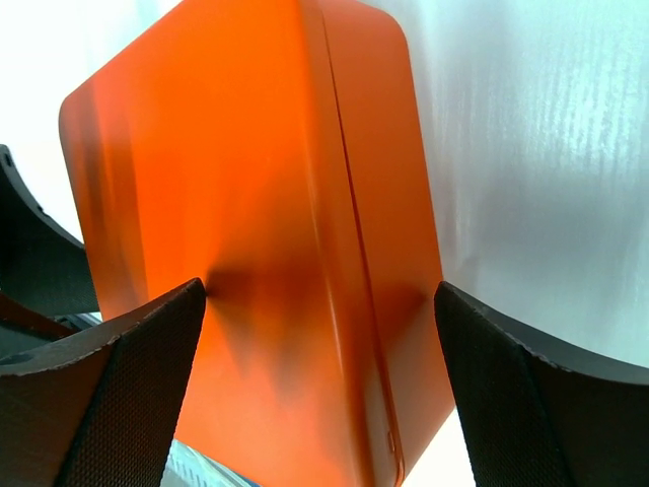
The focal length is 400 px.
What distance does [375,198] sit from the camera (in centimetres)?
12.3

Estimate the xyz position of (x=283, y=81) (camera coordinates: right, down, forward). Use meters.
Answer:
(-0.012, -0.044, 0.108)

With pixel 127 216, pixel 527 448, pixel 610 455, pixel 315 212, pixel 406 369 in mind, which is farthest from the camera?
pixel 127 216

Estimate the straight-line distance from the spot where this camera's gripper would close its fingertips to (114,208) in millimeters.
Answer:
112

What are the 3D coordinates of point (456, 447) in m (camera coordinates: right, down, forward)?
(0.060, 0.093, 0.179)

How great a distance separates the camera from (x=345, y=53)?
0.380 feet

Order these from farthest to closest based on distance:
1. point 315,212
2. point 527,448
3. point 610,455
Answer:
point 315,212, point 527,448, point 610,455

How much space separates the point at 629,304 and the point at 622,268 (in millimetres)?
12

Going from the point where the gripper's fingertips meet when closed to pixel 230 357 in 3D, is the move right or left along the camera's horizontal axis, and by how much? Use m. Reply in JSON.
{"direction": "left", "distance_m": 0.033}

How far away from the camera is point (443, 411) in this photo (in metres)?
0.148

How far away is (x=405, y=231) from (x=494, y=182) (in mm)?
39

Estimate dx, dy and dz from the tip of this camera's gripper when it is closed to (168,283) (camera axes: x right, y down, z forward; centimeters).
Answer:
(-6.5, -0.1, 2.0)

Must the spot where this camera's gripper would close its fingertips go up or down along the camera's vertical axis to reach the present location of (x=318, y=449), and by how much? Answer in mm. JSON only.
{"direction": "down", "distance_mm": 48}

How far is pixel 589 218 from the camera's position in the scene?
12.6 cm

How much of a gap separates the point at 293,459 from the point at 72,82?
13.87 inches

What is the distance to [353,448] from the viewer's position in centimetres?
11.7

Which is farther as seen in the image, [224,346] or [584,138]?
[224,346]

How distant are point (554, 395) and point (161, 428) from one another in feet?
0.324

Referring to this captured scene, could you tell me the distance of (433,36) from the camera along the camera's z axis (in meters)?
0.142

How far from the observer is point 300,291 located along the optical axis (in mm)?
118

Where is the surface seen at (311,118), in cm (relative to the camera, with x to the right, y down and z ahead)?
(-0.4, -3.3, 10.6)

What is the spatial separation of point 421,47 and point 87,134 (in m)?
0.159

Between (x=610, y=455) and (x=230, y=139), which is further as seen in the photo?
(x=230, y=139)

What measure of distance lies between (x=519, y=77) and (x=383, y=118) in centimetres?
4.6

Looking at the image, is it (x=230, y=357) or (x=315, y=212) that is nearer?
(x=315, y=212)

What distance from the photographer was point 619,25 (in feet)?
0.361

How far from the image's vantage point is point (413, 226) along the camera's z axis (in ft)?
0.454
